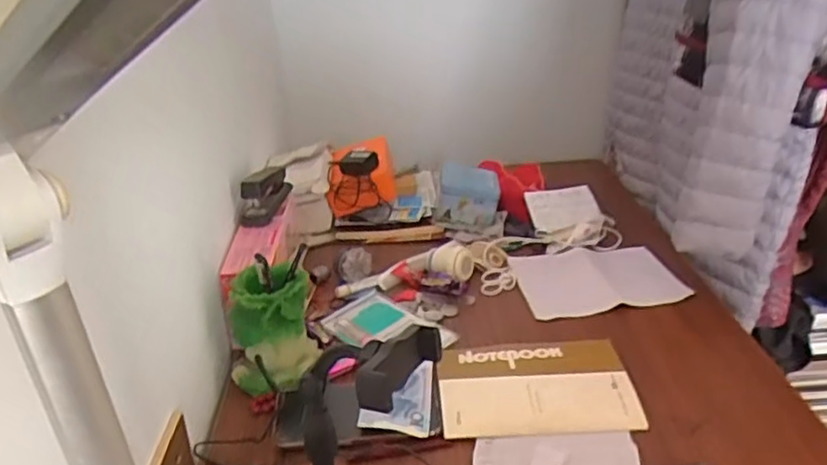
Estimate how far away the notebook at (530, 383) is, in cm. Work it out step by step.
Opposite edges: (439, 395), (634, 385)
Physical span ≈ 20.9 cm
Apparent span = sqrt((634 - 439)^2 + (395 - 385)^2) = 195 px
Focal length ≈ 670 px
Depth = focal length * physical span / apparent span = 670 * 20.9 / 195 = 71.8 cm
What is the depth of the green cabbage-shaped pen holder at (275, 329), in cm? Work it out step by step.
Opposite edges: (281, 262), (281, 391)
Physical span ≈ 13.9 cm
Apparent span = 391 - 262 = 129 px
Depth = focal length * physical span / apparent span = 670 * 13.9 / 129 = 72.2 cm
